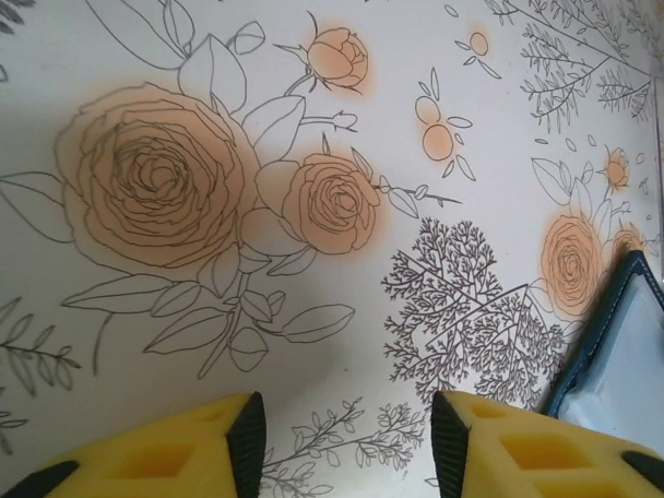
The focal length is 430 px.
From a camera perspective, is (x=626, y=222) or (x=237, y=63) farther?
(x=626, y=222)

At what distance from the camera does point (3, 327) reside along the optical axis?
7.6 cm

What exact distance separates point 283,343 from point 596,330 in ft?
0.406

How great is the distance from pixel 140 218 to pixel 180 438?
1.73 inches

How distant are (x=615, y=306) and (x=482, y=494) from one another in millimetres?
132

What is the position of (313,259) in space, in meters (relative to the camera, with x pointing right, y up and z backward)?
(-0.004, -0.003, -0.107)

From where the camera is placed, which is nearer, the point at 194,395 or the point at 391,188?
the point at 194,395

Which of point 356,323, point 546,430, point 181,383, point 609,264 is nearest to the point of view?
point 546,430

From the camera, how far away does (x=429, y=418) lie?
0.398 feet

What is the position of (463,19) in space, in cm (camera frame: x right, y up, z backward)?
(4.4, 7.6, -14.0)

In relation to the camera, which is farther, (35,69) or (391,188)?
(391,188)

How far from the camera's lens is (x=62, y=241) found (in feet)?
0.267

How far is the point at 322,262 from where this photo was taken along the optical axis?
0.355 feet

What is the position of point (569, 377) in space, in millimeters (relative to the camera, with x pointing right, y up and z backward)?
(85, -46, -149)

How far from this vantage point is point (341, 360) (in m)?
0.108

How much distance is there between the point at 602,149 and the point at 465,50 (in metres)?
0.083

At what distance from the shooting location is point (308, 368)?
10.4 centimetres

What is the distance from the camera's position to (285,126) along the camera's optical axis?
0.347 ft

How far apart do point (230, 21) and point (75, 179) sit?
51 millimetres

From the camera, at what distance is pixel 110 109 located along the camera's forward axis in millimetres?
87

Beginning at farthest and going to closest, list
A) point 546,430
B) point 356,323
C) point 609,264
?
point 609,264 → point 356,323 → point 546,430

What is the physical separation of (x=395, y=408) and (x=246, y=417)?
0.048 meters

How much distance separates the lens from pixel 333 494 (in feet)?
0.343
